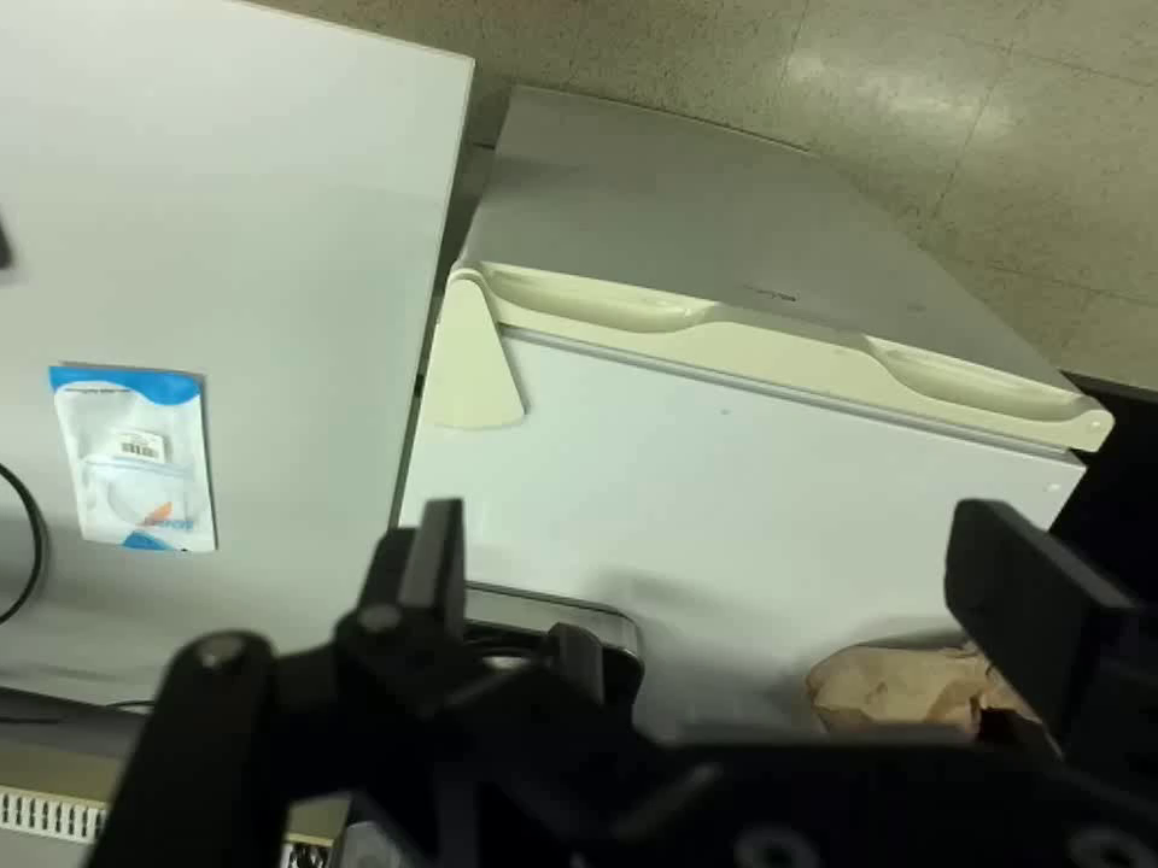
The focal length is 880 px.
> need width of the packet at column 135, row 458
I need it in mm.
123 millimetres wide.
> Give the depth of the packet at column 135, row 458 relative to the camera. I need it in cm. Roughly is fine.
Maybe 76 centimetres.
